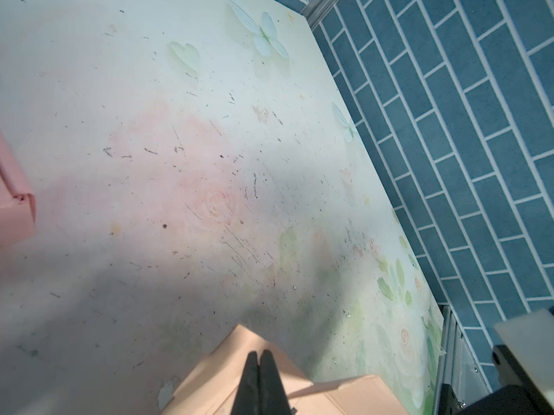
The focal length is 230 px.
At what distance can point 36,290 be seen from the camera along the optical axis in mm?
112

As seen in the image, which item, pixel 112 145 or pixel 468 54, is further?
pixel 468 54

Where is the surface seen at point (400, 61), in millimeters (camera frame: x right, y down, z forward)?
(257, -287, 543)

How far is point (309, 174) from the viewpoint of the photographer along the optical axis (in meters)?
0.347

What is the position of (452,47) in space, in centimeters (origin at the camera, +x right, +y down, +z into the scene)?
(32.6, -27.8, 49.3)

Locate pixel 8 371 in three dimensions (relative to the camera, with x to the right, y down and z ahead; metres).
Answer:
(-0.129, 0.073, 0.095)

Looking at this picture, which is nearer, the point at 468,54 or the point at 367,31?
the point at 468,54

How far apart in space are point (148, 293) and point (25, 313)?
0.198 feet

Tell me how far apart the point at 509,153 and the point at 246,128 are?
503mm

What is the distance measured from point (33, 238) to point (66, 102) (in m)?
0.093

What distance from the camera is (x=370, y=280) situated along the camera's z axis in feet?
1.212

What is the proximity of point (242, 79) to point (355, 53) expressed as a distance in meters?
0.400

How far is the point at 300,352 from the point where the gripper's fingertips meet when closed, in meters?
0.158

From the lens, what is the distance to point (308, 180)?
1.118ft

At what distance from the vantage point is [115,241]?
0.481ft

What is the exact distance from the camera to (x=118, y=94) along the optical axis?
0.609 ft

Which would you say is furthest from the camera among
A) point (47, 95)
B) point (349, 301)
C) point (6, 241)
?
point (349, 301)

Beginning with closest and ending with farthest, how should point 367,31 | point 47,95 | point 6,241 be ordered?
point 6,241 < point 47,95 < point 367,31

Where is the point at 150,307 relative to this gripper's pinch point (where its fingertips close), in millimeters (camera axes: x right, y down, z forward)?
(-77, 5, 58)

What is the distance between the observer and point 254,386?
0.069m

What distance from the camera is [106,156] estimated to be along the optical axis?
16.2 cm

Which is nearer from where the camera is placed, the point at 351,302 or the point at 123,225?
the point at 123,225

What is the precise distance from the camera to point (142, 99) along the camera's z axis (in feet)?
0.654

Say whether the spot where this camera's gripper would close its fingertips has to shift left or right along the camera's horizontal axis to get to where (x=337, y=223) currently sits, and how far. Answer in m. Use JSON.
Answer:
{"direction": "right", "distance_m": 0.097}

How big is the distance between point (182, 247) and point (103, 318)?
0.065 m

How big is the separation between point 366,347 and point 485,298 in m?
0.428

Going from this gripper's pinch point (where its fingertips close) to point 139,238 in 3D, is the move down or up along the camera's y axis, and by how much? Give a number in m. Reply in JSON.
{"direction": "up", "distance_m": 0.037}
